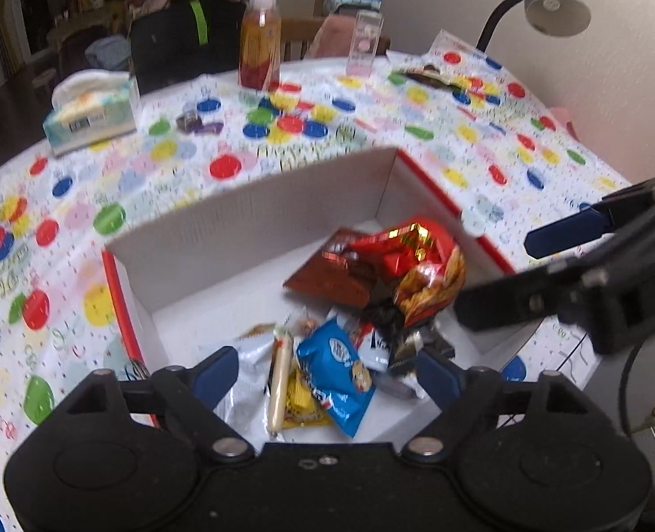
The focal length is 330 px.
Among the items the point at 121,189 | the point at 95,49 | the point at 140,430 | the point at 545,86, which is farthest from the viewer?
the point at 95,49

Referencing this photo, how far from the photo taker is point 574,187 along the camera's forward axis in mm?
506

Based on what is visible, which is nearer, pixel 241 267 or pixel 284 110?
pixel 241 267

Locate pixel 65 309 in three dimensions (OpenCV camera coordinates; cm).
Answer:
(-27.9, 4.4, 26.8)

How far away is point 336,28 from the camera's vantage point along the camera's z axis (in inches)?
31.24

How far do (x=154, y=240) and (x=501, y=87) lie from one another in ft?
2.62

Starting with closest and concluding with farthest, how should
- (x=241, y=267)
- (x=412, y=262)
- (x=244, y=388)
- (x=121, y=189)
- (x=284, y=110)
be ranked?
1. (x=244, y=388)
2. (x=412, y=262)
3. (x=241, y=267)
4. (x=121, y=189)
5. (x=284, y=110)

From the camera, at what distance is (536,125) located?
59.3 centimetres

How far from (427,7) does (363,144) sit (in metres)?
0.87

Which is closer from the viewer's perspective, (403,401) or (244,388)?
(244,388)

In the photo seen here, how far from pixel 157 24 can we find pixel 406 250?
6.198 ft

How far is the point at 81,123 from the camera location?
37.0 centimetres

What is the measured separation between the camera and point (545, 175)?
0.52m

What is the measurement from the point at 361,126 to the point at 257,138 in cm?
15.9

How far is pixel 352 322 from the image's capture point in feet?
0.95

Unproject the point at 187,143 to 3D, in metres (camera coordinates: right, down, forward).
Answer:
(-0.204, -0.179, 0.429)

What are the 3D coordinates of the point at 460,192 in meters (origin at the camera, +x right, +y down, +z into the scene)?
(0.190, -0.106, 0.441)

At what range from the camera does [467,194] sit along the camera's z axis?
44.3 centimetres

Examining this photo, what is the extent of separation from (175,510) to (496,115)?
78.2 cm

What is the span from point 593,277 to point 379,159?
0.26 metres

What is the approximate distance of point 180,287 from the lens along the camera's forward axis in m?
0.29

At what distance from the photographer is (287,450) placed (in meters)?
0.06

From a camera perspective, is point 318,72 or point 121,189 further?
point 318,72
